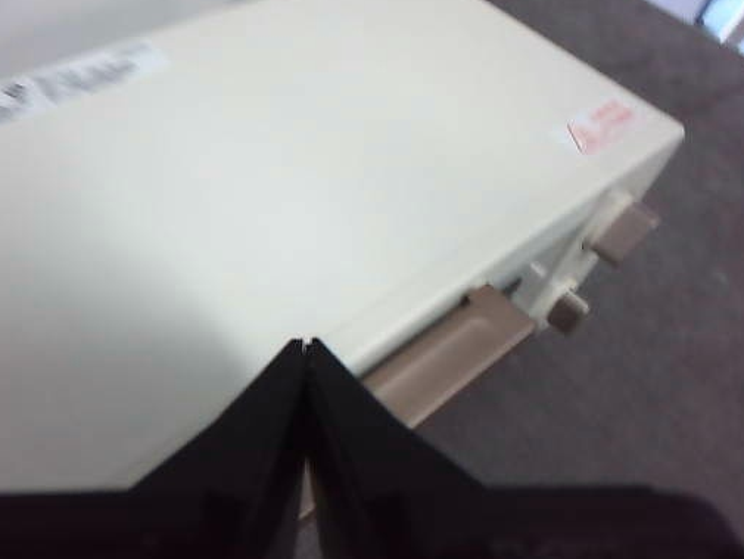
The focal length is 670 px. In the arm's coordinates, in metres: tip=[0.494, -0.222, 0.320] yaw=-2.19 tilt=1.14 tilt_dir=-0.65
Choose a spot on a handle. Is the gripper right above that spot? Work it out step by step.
Handle: at (448, 366)
Spot straight below the gripper: (289, 557)
Offset right in the picture ≈ 0.057 m
Offset up in the picture ≈ 0.070 m
Picture right, in the arm's axes = (cos(yaw), sin(yaw)) = (cos(-2.19), sin(-2.19)) = (-0.580, -0.814)
Picture up, in the arm's axes = (-sin(yaw), cos(yaw)) = (0.814, -0.580)
Move = offset right × picture right + offset up × picture up = 0.057 × (-0.580, -0.814) + 0.070 × (0.814, -0.580) = (0.024, -0.087) m
Goal = tip + move = (0.494, -0.222) + (0.024, -0.087) = (0.518, -0.309) m
Distance to move = √(0.024² + (-0.087)²) = 0.090 m
Lined up (within 0.02 m)? 0.090 ≥ 0.02, so no
